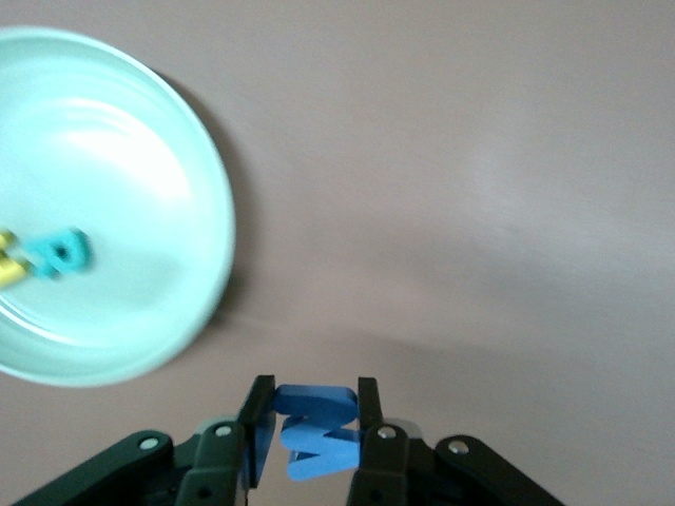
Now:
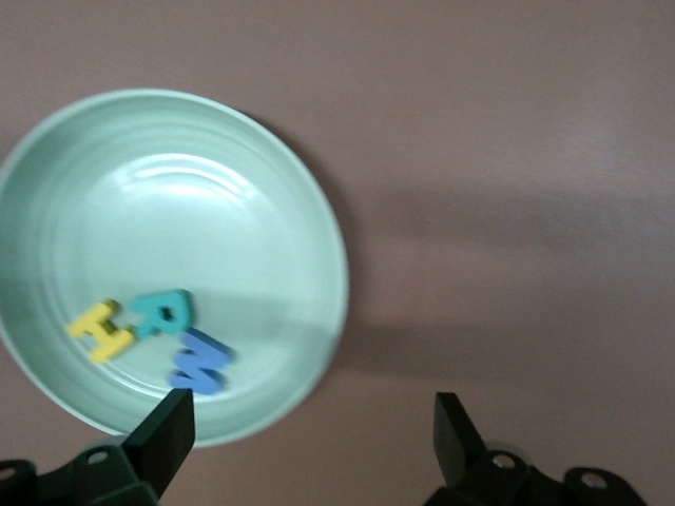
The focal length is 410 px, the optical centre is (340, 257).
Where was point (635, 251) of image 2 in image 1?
[504, 273]
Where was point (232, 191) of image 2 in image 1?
[146, 149]
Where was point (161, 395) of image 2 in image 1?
[45, 333]
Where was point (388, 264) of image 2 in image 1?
[282, 244]
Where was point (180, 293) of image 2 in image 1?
[78, 236]
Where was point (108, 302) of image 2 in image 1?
[4, 231]
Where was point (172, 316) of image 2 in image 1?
[67, 257]
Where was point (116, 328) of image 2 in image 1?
[8, 259]
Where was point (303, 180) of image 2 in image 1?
[207, 150]
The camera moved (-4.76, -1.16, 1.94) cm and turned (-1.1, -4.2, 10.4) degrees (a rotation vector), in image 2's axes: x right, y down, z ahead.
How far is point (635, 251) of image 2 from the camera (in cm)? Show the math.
Same point in image 1: (504, 273)
Lens distortion: small
With the camera's turn undone = (504, 273) rotated by (1.1, 4.2, -10.4) degrees = (539, 232)
Shift in x = 539 - 635 = -96 px
Pixels from centre = 539 - 340 = 199 px
Depth = (focal length * move right - pixels from centre * move ahead) / shift = (410 * (-4.76) - 199 * 1.94) / (-96) = (-1951.6 - 386.06) / (-96) = -2337.66 / (-96) = 24.4 cm
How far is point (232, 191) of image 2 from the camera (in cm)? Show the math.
Same point in image 1: (146, 149)
Lens distortion: small
With the camera's turn undone = (146, 149) rotated by (1.1, 4.2, -10.4) degrees = (164, 177)
Shift in x = 164 - 232 = -68 px
Pixels from centre = 164 - 340 = -176 px
Depth = (focal length * move right - pixels from centre * move ahead) / shift = (410 * (-4.76) - (-176) * 1.94) / (-68) = (-1951.6 - (-341.44)) / (-68) = -1610.16 / (-68) = 23.7 cm
